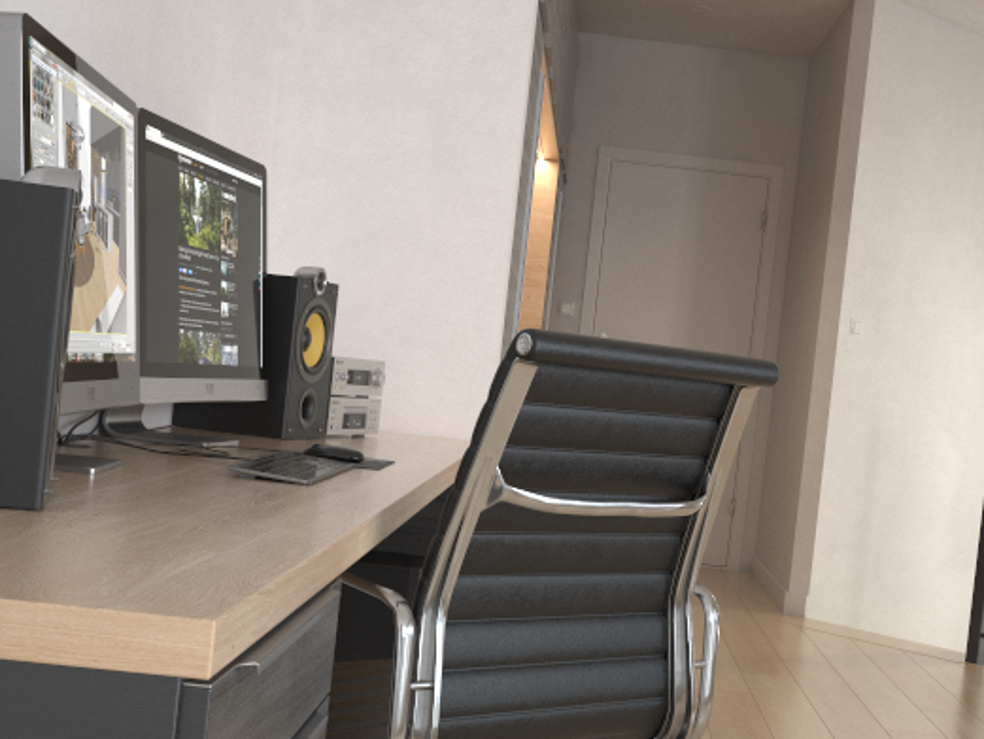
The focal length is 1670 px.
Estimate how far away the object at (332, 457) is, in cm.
291.1
